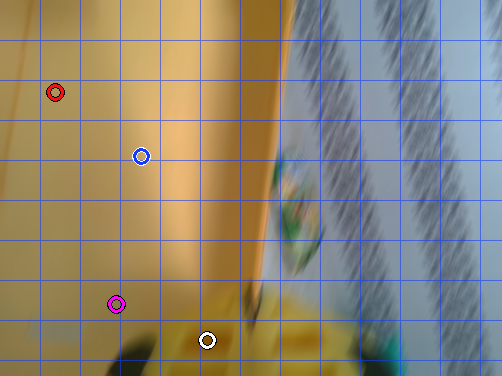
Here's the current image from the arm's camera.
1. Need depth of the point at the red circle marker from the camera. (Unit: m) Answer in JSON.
{"value_m": 0.127}
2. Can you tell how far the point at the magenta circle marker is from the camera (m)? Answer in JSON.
{"value_m": 0.127}
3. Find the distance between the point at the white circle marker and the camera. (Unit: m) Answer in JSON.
{"value_m": 0.071}
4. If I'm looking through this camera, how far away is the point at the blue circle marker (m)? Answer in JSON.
{"value_m": 0.124}
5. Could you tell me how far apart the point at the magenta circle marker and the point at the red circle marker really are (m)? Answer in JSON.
{"value_m": 0.092}
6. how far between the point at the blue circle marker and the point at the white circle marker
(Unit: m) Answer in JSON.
{"value_m": 0.080}
